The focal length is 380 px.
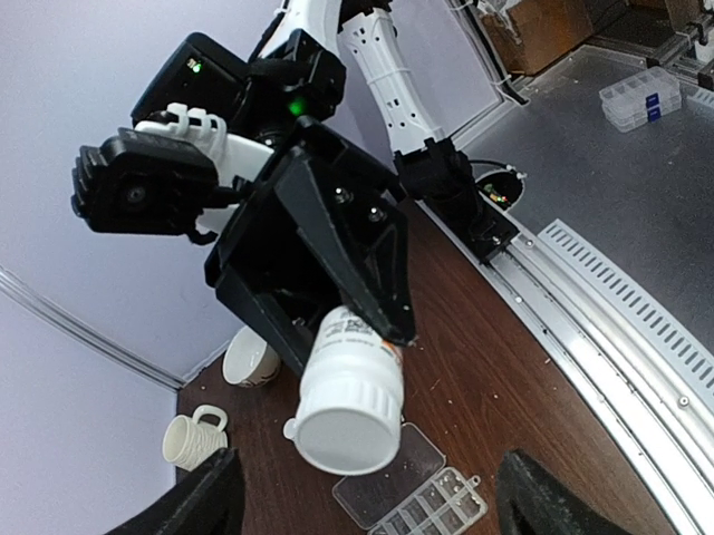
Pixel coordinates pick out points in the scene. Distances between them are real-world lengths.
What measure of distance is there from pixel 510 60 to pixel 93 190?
31.96 inches

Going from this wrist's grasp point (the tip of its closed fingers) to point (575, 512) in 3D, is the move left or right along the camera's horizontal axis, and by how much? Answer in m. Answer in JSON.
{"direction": "right", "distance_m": 0.042}

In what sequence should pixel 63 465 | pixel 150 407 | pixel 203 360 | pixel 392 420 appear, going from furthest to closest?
pixel 203 360, pixel 150 407, pixel 63 465, pixel 392 420

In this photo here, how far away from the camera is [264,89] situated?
222mm

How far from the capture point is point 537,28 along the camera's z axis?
581 millimetres

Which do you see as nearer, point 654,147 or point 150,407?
point 654,147

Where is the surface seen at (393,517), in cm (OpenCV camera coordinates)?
(2.8, 26.2, 35.5)

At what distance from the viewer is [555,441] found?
31.4 cm

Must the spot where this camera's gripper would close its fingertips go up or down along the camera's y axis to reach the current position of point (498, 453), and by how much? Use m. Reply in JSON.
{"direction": "down", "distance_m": 0.126}

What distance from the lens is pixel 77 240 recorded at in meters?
0.592

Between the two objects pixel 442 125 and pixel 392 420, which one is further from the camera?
pixel 442 125

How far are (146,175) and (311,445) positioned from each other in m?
0.103

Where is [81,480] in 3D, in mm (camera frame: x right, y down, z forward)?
(-520, 367, 479)

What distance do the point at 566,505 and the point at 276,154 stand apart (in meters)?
0.167

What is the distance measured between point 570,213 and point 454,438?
1.054ft

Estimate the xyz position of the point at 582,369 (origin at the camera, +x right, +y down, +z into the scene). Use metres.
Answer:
(0.221, 0.093, 0.335)

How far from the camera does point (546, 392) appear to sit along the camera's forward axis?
34.8 centimetres

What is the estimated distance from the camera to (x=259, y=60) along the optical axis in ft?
0.718

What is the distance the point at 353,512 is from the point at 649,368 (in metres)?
0.367

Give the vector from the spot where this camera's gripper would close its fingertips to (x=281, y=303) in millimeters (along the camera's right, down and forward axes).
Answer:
(-42, -41, 82)

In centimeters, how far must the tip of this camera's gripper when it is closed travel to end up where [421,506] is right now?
32.1

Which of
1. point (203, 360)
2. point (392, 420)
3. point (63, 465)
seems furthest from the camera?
point (203, 360)

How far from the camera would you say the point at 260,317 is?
0.505 ft

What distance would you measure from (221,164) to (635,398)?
385 millimetres

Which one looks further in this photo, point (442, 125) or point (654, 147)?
point (442, 125)

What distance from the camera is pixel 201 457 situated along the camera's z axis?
0.543 meters

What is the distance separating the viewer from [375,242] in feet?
0.540
